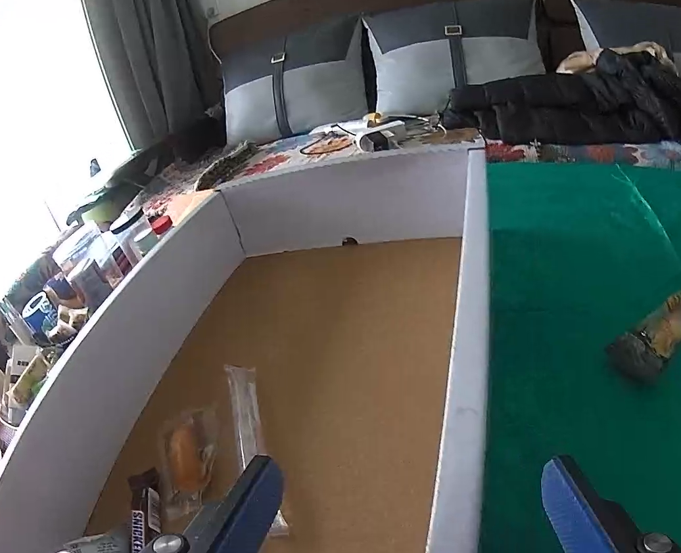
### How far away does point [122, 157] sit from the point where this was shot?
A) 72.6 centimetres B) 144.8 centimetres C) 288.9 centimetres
B)

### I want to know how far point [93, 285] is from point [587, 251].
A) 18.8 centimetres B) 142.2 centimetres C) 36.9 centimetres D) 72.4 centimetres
D)

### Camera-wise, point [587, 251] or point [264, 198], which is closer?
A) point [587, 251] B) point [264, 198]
A)

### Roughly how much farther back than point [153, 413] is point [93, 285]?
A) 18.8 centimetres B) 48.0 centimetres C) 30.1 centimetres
C)

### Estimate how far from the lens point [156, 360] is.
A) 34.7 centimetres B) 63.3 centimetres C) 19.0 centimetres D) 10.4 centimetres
A)

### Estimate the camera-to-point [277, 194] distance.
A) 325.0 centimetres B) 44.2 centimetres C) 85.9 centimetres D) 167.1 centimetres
B)

